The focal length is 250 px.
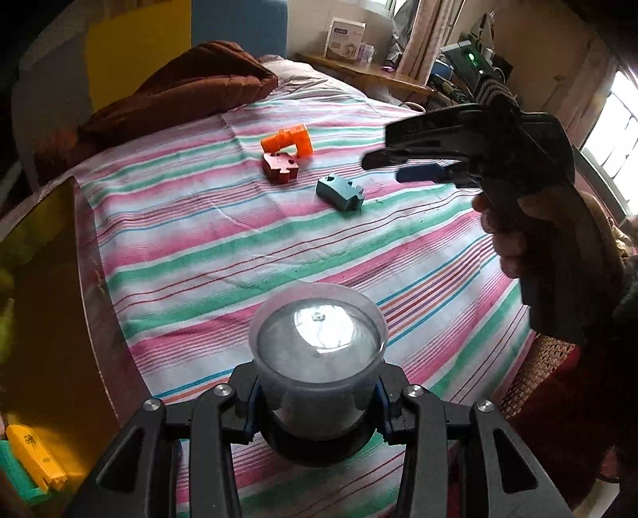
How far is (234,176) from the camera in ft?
0.810

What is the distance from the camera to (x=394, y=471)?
12.0 cm

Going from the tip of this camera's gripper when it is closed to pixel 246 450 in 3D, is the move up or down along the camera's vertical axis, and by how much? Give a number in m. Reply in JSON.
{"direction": "down", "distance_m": 0.069}

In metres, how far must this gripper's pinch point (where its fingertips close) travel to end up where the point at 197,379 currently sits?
0.081

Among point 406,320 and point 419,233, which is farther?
point 419,233

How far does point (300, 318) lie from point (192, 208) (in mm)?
194

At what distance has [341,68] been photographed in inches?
27.53

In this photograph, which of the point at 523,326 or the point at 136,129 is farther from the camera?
the point at 136,129

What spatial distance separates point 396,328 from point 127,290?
0.214m

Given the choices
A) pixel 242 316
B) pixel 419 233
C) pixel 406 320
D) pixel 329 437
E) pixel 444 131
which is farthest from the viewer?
pixel 419 233

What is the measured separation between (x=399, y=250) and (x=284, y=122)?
28.5cm

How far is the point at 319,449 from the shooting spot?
0.271ft

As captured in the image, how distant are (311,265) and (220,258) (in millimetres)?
75

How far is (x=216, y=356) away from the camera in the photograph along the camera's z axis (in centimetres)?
14.4

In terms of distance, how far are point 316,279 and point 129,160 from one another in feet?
1.024

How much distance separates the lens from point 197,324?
0.503 feet

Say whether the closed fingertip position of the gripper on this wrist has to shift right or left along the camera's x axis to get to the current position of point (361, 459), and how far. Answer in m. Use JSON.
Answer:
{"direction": "right", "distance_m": 0.028}

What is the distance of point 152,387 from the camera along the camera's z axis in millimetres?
121

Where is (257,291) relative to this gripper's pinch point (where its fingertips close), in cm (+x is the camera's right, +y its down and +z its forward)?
(-4.4, -2.5, 4.8)

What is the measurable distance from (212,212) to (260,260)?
0.075 m

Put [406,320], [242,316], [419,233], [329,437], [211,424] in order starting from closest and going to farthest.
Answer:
[211,424], [329,437], [242,316], [406,320], [419,233]

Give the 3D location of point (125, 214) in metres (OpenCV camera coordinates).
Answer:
(-0.191, -0.064, 0.183)

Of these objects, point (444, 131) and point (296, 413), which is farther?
point (444, 131)

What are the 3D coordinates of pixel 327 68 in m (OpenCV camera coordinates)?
(0.043, -0.886, 0.752)

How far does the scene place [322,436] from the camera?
0.081 metres

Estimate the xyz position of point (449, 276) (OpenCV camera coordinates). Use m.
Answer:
(0.134, -0.002, 0.221)

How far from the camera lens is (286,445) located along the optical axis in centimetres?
8.4
